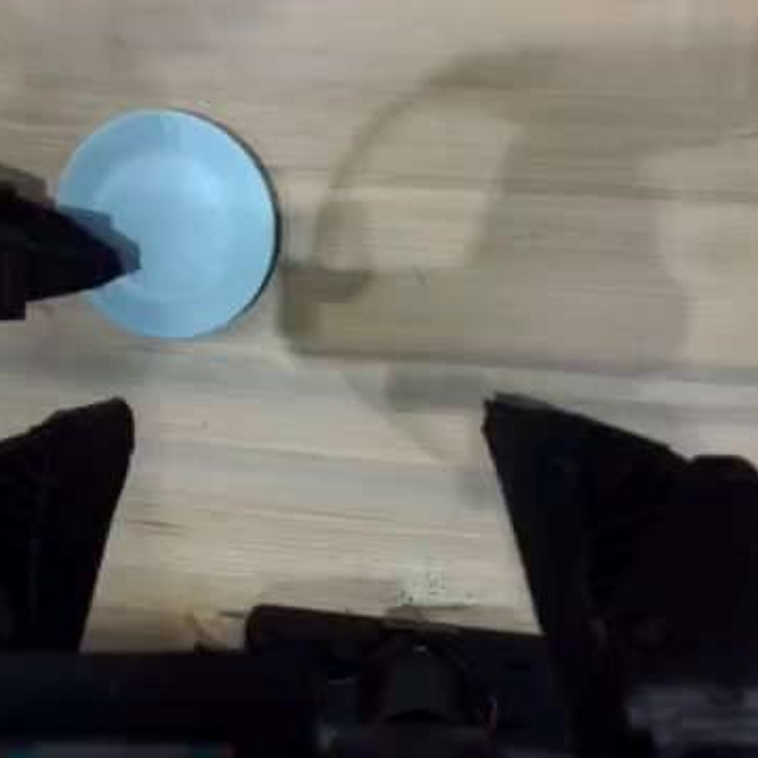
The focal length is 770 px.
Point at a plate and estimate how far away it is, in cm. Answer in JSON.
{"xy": [165, 190], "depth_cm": 38.7}
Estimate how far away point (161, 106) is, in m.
0.382
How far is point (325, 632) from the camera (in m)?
0.441
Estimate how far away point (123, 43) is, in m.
0.376
